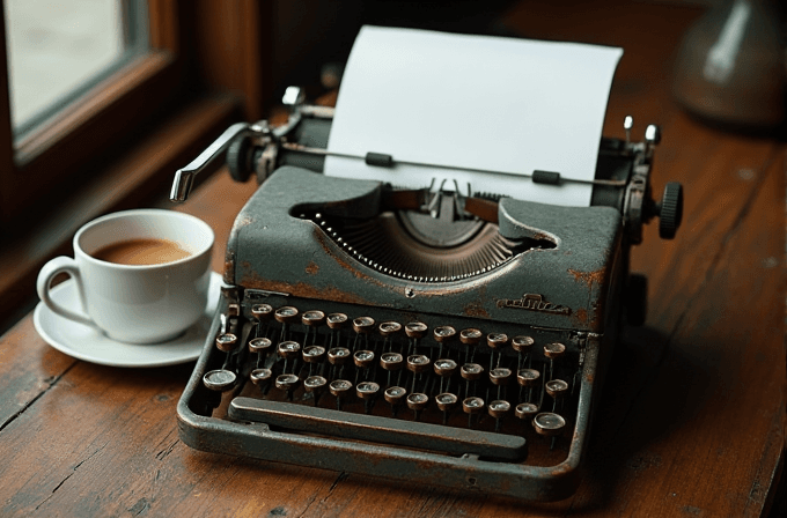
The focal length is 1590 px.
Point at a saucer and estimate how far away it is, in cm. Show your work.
Location: (113, 348)
Endpoints: (37, 330), (204, 339)
Span in pixels = √((204 − 37)² + (339 − 330)²) = 167 px
True span ≈ 12.1 cm
Depth = focal length × true span ÷ span in pixels = 1590 × 12.1 ÷ 167 = 115.2 cm
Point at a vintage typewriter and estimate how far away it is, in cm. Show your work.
Location: (414, 318)
Endpoints: (213, 325), (644, 311)
Span in pixels = √((644 − 213)² + (325 − 311)²) = 431 px
True span ≈ 29.5 cm
Depth = focal length × true span ÷ span in pixels = 1590 × 29.5 ÷ 431 = 108.8 cm
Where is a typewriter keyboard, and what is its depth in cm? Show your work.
Location: (397, 377)
Endpoints: (210, 360), (578, 394)
Span in pixels = √((578 − 210)² + (394 − 360)²) = 370 px
True span ≈ 25.1 cm
Depth = focal length × true span ÷ span in pixels = 1590 × 25.1 ÷ 370 = 107.9 cm
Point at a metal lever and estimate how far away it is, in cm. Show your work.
Location: (204, 161)
Endpoints: (169, 198), (243, 123)
Span in pixels = √((243 − 169)² + (198 − 123)²) = 105 px
True span ≈ 7.4 cm
Depth = focal length × true span ÷ span in pixels = 1590 × 7.4 ÷ 105 = 112.1 cm
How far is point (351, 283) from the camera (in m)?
1.08
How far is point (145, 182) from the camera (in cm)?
153.9
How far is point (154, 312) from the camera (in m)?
1.13
